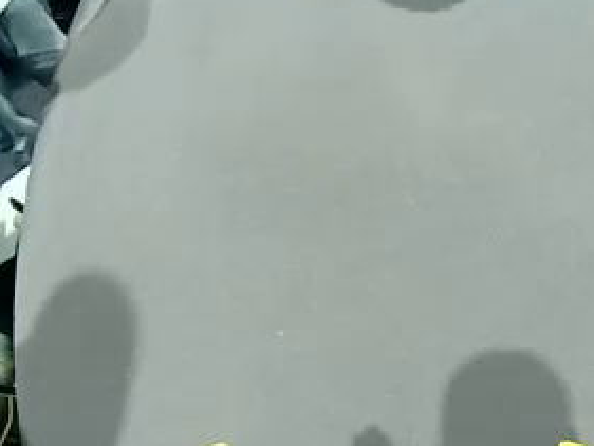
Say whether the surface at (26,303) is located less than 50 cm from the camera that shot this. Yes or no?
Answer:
yes
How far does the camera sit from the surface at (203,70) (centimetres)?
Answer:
I'd estimate 43.2 cm.
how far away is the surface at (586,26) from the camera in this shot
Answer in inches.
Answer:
About 13.4 in.
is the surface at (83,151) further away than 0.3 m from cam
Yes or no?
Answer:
yes
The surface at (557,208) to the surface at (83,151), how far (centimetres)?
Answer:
Roughly 43.8 cm in a straight line.
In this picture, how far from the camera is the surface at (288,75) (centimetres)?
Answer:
Estimated at 39.1 cm.
